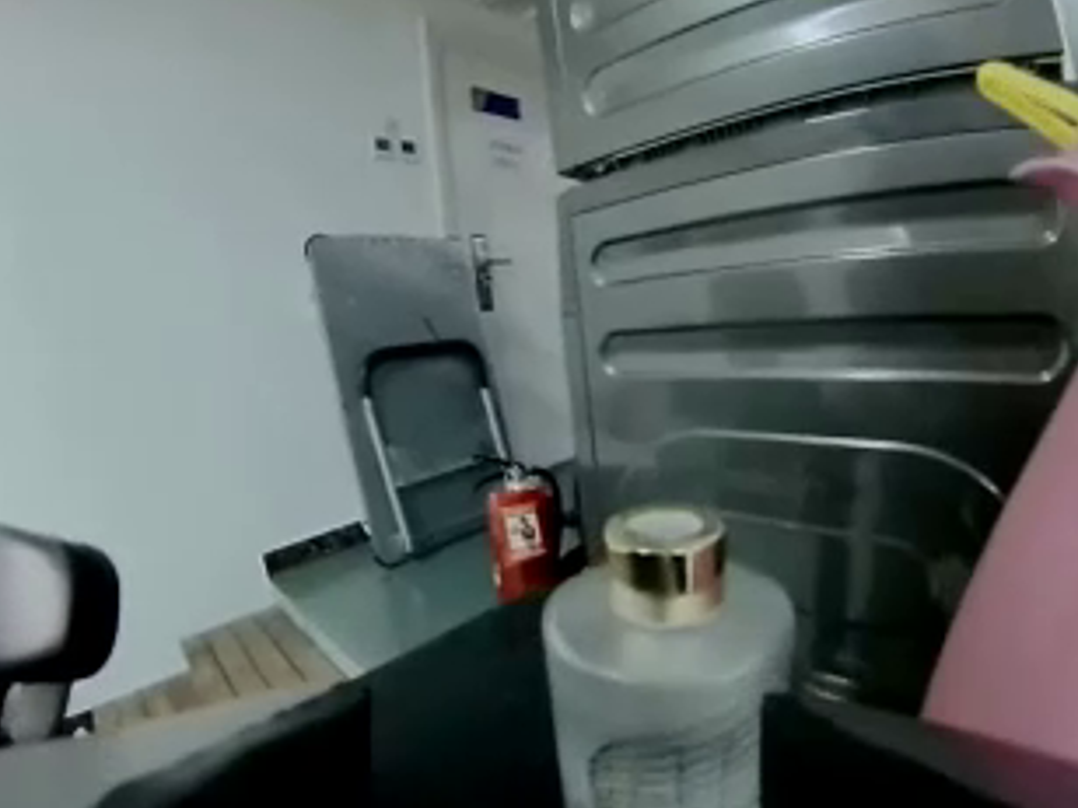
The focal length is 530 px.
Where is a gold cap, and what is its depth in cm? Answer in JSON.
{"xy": [642, 564], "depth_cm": 13.0}
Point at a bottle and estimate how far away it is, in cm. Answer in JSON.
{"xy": [687, 620], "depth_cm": 13.0}
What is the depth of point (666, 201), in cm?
46.6
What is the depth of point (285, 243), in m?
1.654
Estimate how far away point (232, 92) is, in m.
1.446
